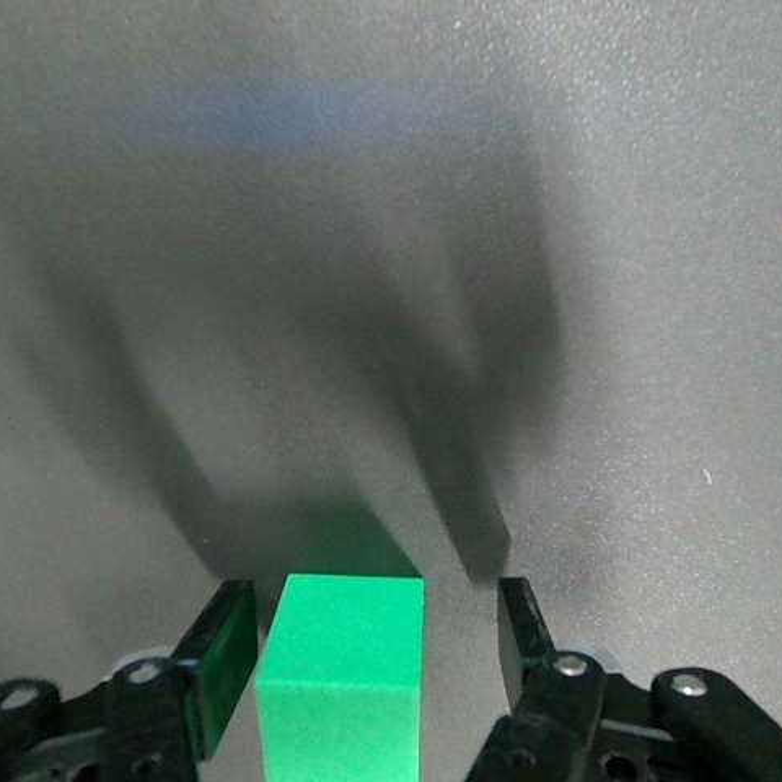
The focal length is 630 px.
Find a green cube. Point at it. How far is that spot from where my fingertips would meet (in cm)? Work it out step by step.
Where the fingertips would meet: pixel (377, 636), depth: about 16.4 cm
Green cube: pixel (341, 663), depth: about 13.6 cm
Ahead = object depth - fingertip depth = 13.6 - 16.4 = -2.8 cm
Right of the fingertips: about -0.6 cm
Down from the fingertips: about -0.5 cm
Straight-line distance = sqrt(ahead^2 + right^2 + down^2) = sqrt((-2.8)^2 + (-0.6)^2 + (-0.5)^2) = 2.9 cm
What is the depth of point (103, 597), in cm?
16.5
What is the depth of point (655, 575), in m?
0.157
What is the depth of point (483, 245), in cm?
12.6
